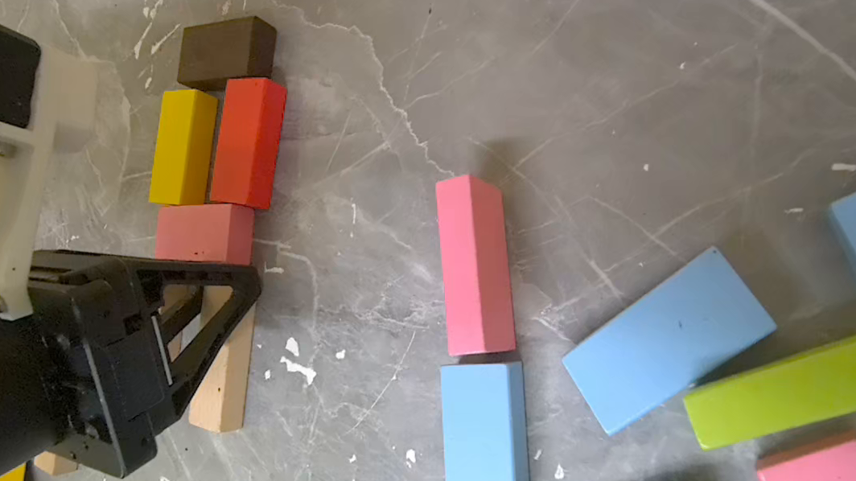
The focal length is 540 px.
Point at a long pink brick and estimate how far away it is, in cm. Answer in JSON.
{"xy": [474, 252], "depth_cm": 19.3}
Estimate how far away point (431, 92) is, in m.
0.241
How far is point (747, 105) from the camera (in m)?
0.181
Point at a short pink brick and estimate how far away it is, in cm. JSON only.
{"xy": [200, 232], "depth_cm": 28.5}
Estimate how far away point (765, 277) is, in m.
0.174
